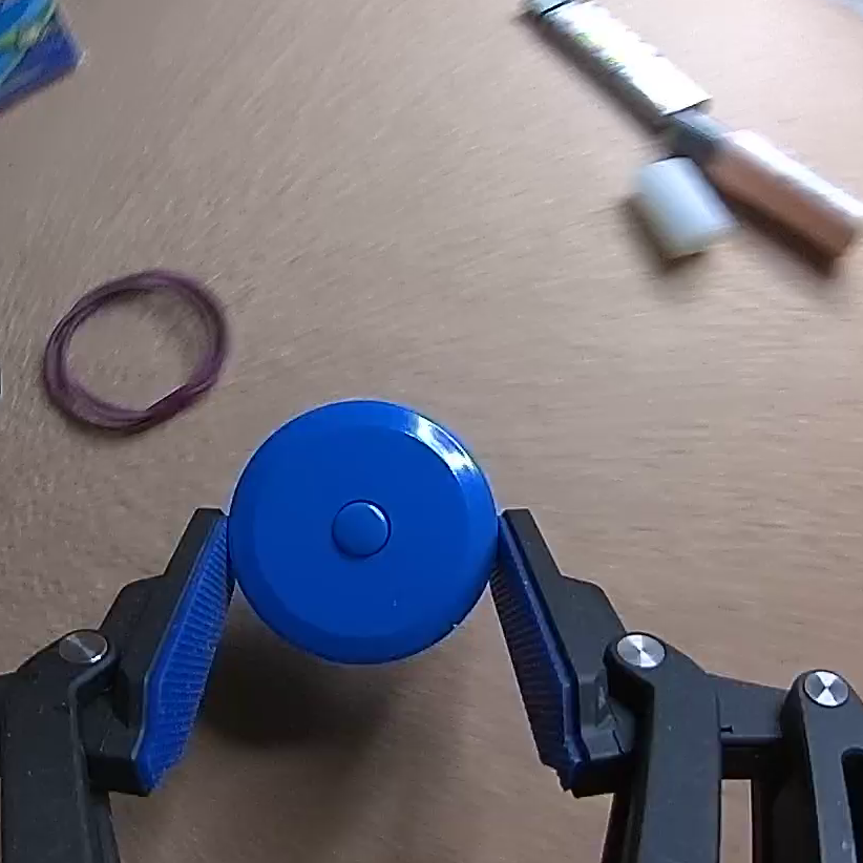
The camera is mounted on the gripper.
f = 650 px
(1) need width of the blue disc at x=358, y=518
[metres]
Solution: 0.048 metres
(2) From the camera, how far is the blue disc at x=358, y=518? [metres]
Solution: 0.111 metres
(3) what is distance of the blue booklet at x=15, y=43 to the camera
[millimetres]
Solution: 249 millimetres
